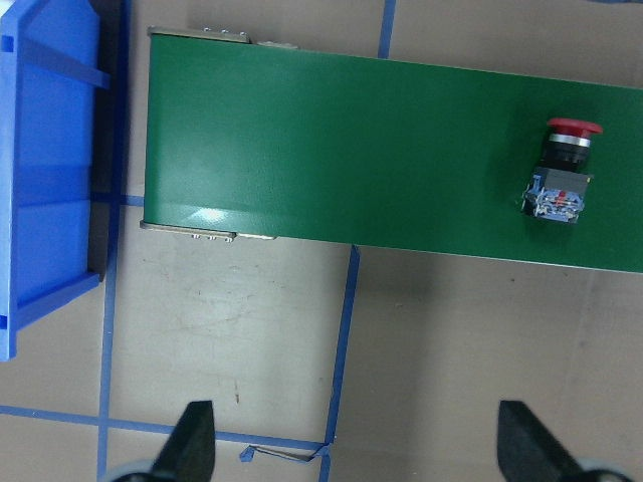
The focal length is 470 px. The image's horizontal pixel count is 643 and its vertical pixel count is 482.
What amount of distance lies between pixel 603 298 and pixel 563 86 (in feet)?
0.74

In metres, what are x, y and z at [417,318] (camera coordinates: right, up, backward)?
(0.095, -0.077, -0.473)

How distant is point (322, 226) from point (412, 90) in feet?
0.43

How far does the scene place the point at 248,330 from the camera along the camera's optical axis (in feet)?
1.56

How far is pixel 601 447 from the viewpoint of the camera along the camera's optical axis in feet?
1.63

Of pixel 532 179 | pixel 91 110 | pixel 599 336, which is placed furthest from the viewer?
pixel 599 336

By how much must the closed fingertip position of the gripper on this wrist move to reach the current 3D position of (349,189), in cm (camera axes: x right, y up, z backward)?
(0.8, 10.2, -22.3)

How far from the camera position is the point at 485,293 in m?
0.47

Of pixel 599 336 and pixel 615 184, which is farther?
pixel 599 336

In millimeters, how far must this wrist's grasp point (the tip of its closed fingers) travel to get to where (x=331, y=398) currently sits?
344

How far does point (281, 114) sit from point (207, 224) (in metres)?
0.11

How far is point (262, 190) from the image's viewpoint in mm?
383

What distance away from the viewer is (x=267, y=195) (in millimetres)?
384

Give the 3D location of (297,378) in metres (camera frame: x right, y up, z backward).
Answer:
(-0.027, -0.140, -0.484)

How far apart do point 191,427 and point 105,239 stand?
0.38m

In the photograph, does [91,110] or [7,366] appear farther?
[7,366]

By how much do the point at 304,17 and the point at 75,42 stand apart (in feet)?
0.64

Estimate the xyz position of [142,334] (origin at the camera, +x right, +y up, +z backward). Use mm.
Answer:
(-186, -94, -476)

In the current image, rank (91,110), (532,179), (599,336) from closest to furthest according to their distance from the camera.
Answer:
(532,179)
(91,110)
(599,336)

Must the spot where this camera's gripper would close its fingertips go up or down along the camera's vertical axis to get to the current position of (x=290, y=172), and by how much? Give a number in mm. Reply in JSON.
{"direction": "up", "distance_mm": 115}

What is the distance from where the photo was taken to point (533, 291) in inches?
18.45

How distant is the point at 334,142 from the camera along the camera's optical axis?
1.239 ft

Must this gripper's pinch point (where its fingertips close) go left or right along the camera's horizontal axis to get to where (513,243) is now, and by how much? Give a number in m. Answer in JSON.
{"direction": "right", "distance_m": 0.147}

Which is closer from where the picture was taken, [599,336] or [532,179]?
[532,179]

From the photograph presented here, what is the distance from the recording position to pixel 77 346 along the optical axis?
47.8 cm

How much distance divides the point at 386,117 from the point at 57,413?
449 mm

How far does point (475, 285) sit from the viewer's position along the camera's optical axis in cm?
46.8
